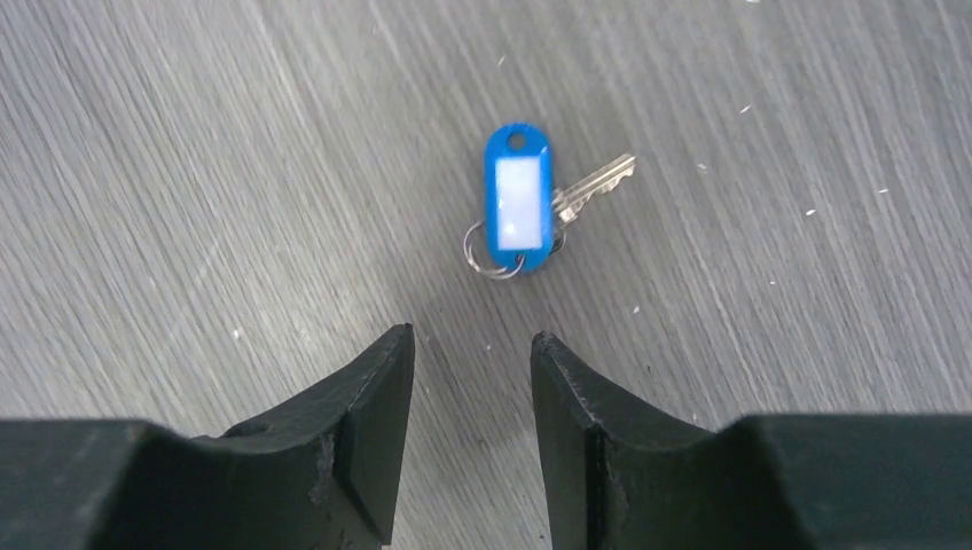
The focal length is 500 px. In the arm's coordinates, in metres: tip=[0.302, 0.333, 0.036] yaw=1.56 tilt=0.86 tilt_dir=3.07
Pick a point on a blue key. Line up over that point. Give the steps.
Blue key: pixel (517, 157)
Spot straight below the gripper: (466, 332)
Offset right in the image ≈ 0.015 m
Offset up in the image ≈ 0.057 m
Image right, in the arm's axes = (cos(yaw), sin(yaw)) = (cos(1.56), sin(1.56)) = (0.011, 1.000)
Image up, in the arm's axes = (-sin(yaw), cos(yaw)) = (-1.000, 0.011)
Move = offset right × image right + offset up × image up = 0.015 × (0.011, 1.000) + 0.057 × (-1.000, 0.011) = (-0.057, 0.016) m
Target = tip + move = (0.302, 0.333) + (-0.057, 0.016) = (0.245, 0.349) m
Length of the move = √((-0.057)² + 0.016²) = 0.059 m
Lined up before moving (within 0.02 m)? 0.059 ≥ 0.02, so no
